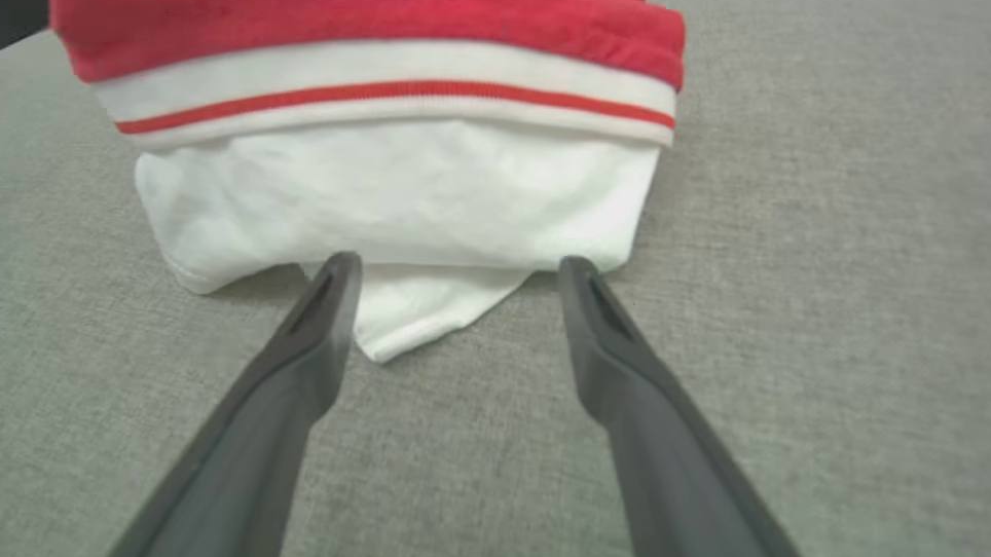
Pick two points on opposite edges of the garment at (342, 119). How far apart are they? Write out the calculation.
Physical size ≈ 14.2 cm
Edge pixels: (113, 119), (672, 119)
Apparent size = 672 - 113 = 559 px
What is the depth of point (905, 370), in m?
0.108
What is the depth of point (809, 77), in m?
0.185
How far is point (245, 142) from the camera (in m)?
0.120
